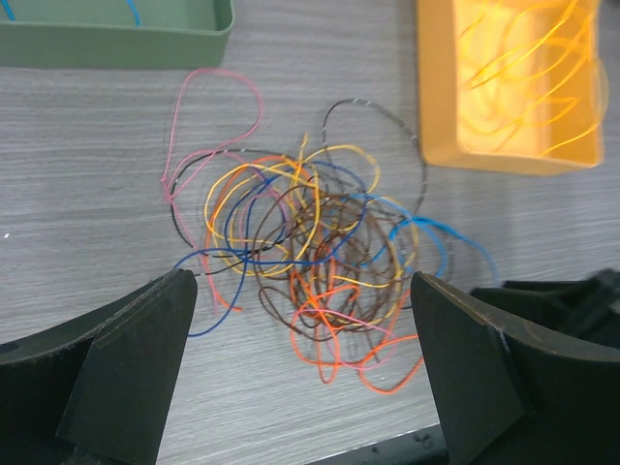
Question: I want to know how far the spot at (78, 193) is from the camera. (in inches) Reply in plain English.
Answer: The photo places the spot at (78, 193) at a depth of 11 inches.

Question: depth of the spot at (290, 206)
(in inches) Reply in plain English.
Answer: From the lens, the spot at (290, 206) is about 13 inches away.

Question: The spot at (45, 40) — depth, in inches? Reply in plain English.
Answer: The estimated depth of the spot at (45, 40) from the camera is 10 inches.

